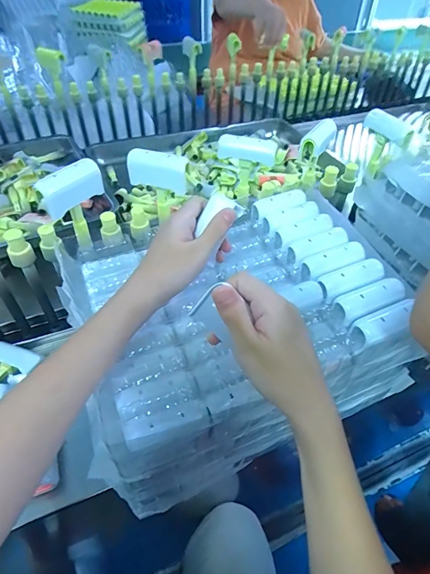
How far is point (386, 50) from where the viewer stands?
112.3 cm

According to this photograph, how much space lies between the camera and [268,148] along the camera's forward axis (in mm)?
457

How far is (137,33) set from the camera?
1.919 m

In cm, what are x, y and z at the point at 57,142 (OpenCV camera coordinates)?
(-34.4, -31.7, 79.4)

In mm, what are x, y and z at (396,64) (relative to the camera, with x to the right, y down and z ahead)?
(593, -726, 1172)

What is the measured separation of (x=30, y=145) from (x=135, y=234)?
1.587 feet

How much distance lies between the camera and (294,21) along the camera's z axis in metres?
1.403

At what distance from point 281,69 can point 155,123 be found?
15.81 inches

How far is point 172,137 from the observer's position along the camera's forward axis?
3.235 feet

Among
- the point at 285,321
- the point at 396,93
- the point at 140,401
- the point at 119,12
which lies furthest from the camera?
the point at 119,12

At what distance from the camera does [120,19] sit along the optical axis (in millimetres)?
1815

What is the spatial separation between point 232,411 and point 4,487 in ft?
0.591

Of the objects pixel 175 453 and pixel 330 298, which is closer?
pixel 175 453

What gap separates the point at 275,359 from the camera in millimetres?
276

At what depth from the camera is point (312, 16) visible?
1405mm

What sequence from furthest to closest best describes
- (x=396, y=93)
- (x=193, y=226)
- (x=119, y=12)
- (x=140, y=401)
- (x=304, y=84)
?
(x=119, y=12) > (x=396, y=93) > (x=304, y=84) > (x=193, y=226) > (x=140, y=401)

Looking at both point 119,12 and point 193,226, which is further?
point 119,12

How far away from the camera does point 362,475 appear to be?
1.189m

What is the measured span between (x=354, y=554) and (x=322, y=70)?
121.5 cm

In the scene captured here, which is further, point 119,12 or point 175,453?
point 119,12

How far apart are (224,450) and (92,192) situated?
0.308 m

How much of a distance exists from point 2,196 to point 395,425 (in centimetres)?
125.4

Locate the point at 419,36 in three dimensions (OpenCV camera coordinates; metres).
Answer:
(0.647, -0.789, 1.134)
